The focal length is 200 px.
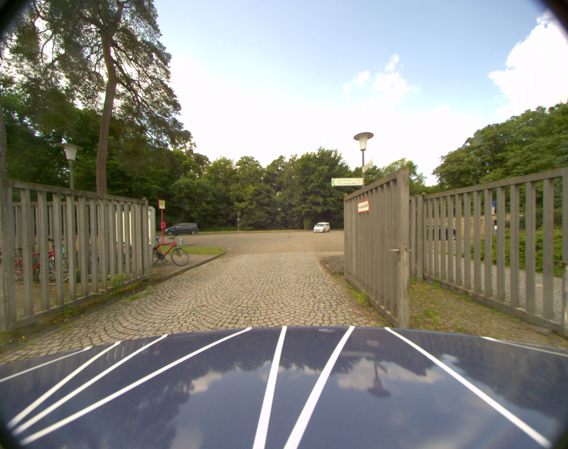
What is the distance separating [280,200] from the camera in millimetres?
48993

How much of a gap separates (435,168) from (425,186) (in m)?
32.5

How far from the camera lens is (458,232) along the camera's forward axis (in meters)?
3.99

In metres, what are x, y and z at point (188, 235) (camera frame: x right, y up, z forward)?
(-14.70, -1.32, 30.28)

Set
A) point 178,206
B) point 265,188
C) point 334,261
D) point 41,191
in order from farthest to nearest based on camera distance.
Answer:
1. point 265,188
2. point 178,206
3. point 41,191
4. point 334,261

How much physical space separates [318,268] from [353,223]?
3.38 meters

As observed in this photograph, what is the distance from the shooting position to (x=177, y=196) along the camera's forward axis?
38055 millimetres

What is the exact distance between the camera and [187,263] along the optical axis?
25.4 feet

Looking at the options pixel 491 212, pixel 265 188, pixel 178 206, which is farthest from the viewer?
pixel 265 188

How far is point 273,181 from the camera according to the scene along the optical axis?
67035 mm

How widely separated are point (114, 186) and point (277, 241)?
28.1m

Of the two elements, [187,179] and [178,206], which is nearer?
[187,179]

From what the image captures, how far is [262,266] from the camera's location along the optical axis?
815 cm

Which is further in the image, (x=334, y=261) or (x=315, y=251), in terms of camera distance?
(x=315, y=251)

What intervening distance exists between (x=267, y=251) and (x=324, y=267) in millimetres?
6148

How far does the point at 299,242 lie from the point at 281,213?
3210 cm

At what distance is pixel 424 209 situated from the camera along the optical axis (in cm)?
492

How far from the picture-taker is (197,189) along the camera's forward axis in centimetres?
3856

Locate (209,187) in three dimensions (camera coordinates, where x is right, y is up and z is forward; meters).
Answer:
(-16.12, 8.31, 42.42)

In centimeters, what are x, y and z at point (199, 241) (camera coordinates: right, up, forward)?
(-915, -161, 2132)

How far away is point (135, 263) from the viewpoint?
5098 mm

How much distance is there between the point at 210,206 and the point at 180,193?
5790 millimetres

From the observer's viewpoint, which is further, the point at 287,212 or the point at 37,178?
the point at 287,212
